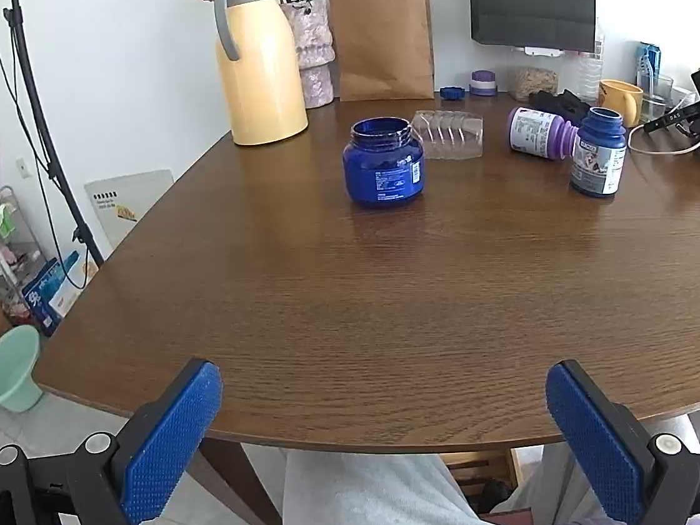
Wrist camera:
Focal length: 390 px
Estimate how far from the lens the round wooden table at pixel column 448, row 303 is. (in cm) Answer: 29.8
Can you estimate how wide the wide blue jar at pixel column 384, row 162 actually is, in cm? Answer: 8.6
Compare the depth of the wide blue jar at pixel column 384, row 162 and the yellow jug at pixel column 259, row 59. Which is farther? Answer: yellow jug
